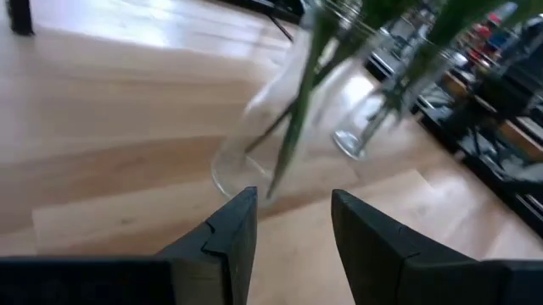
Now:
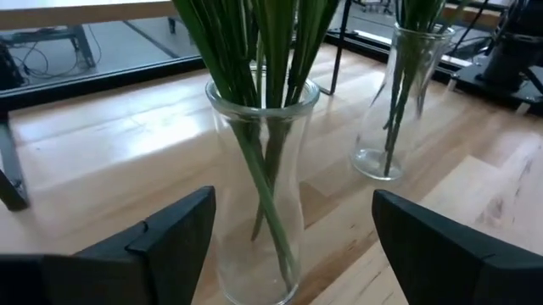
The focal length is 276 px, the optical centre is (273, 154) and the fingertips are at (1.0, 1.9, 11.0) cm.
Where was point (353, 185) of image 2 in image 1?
[330, 152]
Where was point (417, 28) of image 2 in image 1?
[439, 42]
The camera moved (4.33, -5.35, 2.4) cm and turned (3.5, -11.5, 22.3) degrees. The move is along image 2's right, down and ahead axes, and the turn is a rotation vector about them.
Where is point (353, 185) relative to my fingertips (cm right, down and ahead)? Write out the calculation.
Match in image 1: (330, 152)
Lens distortion: small
Without the rotation = (330, 152) rotated by (-3.5, 11.5, -22.3) degrees = (387, 135)
Parallax in y = 135 − 185 = -50 px
Pixels from centre = 135 − 154 = -19 px
Depth = (focal length × move down − pixels from centre × move ahead) / parallax = (276 × (-5.35) − (-19) × 2.4) / (-50) = (-1476.6 − (-45.6)) / (-50) = -1431 / (-50) = 28.6 cm
Right of the camera = (x − centre x) × depth / focal length = (353 − 273) × 28.6 / 276 = 8.3 cm
Down from the camera = (y − centre y) × depth / focal length = (185 − 154) × 28.6 / 276 = 3.2 cm
Offset = (right, down, depth) − fingertips = (8.3, 3.2, 28.6) − (1.0, 1.9, 11.0) = (7.3, 1.3, 17.6) cm
Between the fingers? no
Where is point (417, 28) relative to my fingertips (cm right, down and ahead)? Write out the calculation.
Match in image 1: (439, 42)
Lens distortion: small
Without the rotation = (439, 42) rotated by (-3.5, 11.5, -22.3) degrees = (455, -24)
Parallax in y = -24 − 28 = -52 px
Pixels from centre = -24 − 154 = -178 px
Depth = (focal length × move down − pixels from centre × move ahead) / parallax = (276 × (-5.35) − (-178) × 2.4) / (-52) = (-1476.6 − (-427.2)) / (-52) = -1049.4 / (-52) = 20.2 cm
Right of the camera ≈ 10.7 cm
Down from the camera ≈ -9.4 cm
Offset = (right, down, depth) − fingertips = (10.7, -9.4, 20.2) − (1.0, 1.9, 11.0) = (9.7, -11.3, 9.2) cm
Between the fingers? no
